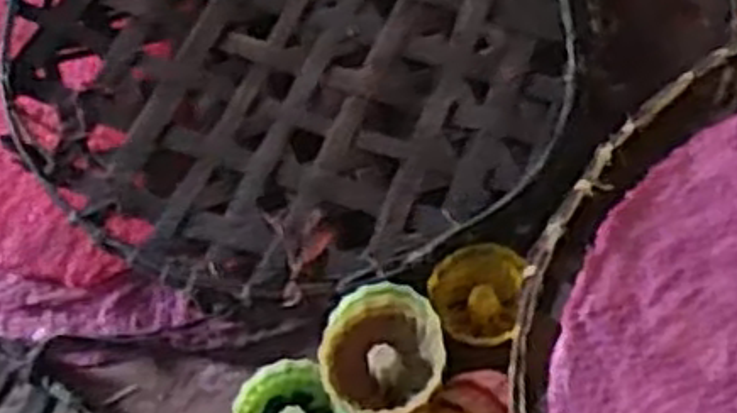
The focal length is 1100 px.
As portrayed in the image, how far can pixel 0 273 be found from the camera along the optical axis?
67.0 centimetres

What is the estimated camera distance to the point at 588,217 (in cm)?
43.4

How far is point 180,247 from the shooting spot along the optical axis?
0.643 m

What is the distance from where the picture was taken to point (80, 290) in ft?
2.194

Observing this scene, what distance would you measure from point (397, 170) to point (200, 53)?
0.499ft

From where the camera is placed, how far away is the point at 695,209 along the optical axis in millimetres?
431

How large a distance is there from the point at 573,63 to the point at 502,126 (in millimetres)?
64

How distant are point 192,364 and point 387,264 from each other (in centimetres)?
13.7

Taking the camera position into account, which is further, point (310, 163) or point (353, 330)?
point (310, 163)

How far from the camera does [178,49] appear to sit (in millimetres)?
705

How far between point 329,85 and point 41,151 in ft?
0.592

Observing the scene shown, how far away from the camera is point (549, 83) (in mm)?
690

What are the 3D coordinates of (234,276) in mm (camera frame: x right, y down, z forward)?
(-76, 40, 631)

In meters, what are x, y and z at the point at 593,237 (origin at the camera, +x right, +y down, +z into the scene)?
(0.087, 0.012, 0.425)

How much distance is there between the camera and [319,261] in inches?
24.99

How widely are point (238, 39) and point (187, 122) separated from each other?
0.237 ft

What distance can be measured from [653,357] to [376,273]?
0.244 meters

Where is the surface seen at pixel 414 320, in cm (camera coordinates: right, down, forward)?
(2.4, 5.9, 57.4)

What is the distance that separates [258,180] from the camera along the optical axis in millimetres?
667
